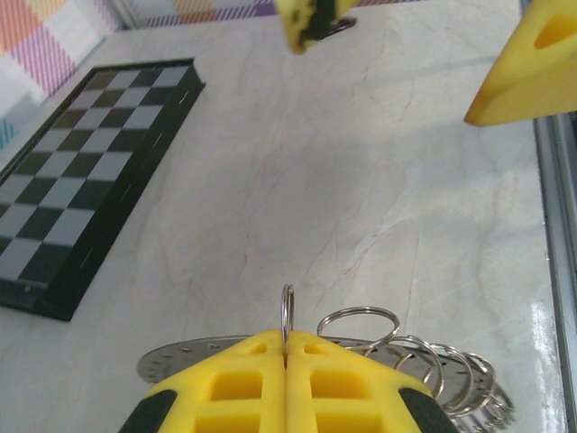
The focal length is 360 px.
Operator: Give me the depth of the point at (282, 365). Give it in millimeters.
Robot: 72
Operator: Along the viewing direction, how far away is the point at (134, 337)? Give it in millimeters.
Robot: 301
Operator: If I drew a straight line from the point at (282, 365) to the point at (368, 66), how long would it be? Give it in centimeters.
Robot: 44.7
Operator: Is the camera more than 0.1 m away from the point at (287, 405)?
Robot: no
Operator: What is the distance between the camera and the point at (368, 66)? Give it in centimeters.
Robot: 44.5
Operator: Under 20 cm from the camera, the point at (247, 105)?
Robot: no
